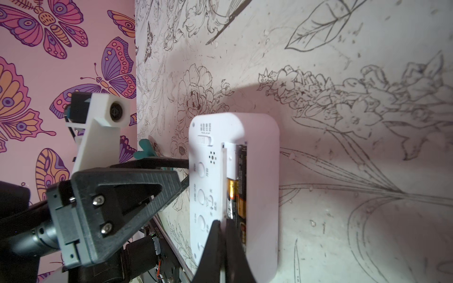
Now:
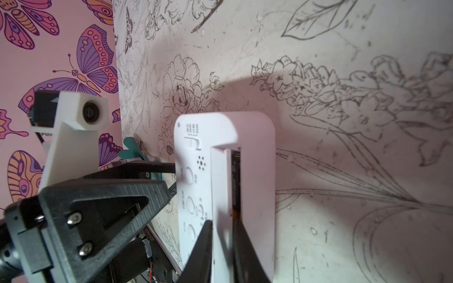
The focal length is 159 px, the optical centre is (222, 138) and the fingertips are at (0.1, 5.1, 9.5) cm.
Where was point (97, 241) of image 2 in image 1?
[116, 223]
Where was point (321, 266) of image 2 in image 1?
[319, 257]
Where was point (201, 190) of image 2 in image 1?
[212, 182]
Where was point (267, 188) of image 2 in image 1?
[271, 182]
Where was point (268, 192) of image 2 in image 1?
[272, 186]
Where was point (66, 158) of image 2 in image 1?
[94, 150]
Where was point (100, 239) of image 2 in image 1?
[119, 222]
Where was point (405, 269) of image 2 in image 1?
[393, 255]
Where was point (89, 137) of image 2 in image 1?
[113, 134]
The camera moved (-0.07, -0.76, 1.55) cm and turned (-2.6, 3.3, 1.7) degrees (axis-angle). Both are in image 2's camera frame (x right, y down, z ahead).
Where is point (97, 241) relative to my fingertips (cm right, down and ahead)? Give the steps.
In image 1: (116, 223)
Lens distortion: small
With the camera's turn undone = (116, 223) rotated by (2.6, -3.3, -1.7) degrees = (108, 220)
Shift in y = 220 - 241 = -21 px
Pixels from centre = 220 - 138 = 82 px
Depth = (focal length × move down - pixels from centre × move ahead) / shift = (159 × (-0.76) - 82 × 1.55) / (-21) = (-120.84 - 127.1) / (-21) = -247.94 / (-21) = 11.8 cm
Right of the camera ≈ -9.3 cm
Down from the camera ≈ 7.1 cm
From the fingertips = (right, down, depth) - fingertips = (-9.3, 7.1, 11.8) - (0.1, 5.1, 9.5) = (-9.4, 2.0, 2.3) cm
Would closing now pinch that exact spot? no
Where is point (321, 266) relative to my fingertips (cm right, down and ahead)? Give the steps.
In image 1: (319, 257)
Lens distortion: small
With the camera's turn undone = (319, 257) rotated by (2.6, -3.3, -1.7) degrees = (307, 240)
Shift in y = 240 - 266 = -26 px
Pixels from centre = 240 - 138 = 102 px
Depth = (focal length × move down - pixels from centre × move ahead) / shift = (159 × (-0.76) - 102 × 1.55) / (-26) = (-120.84 - 158.1) / (-26) = -278.94 / (-26) = 10.7 cm
Right of the camera ≈ 6.6 cm
Down from the camera ≈ 8.0 cm
From the fingertips = (right, down, depth) - fingertips = (6.6, 8.0, 10.7) - (0.1, 5.1, 9.5) = (6.5, 2.9, 1.2) cm
Would closing now pinch that exact spot? no
